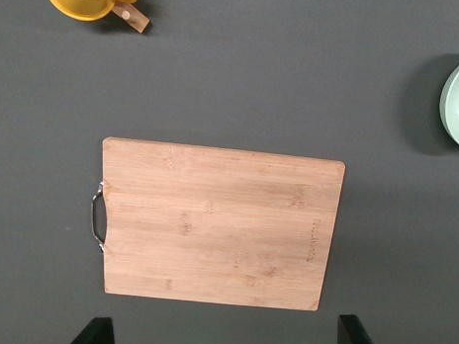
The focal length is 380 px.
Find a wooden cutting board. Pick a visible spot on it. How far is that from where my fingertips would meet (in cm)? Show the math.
Where the fingertips would meet: pixel (227, 340), depth: about 16.4 cm
Wooden cutting board: pixel (220, 224), depth: about 55.5 cm
Forward = object depth - fingertip depth = 55.5 - 16.4 = 39.1 cm
Right of the fingertips: about -3.5 cm
Down from the fingertips: about -2.1 cm
Straight-line distance = sqrt(forward^2 + right^2 + down^2) = sqrt(39.1^2 + (-3.5)^2 + (-2.1)^2) = 39.3 cm
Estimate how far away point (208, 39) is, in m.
0.49
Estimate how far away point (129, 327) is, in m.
0.61
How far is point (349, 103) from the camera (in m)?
0.52
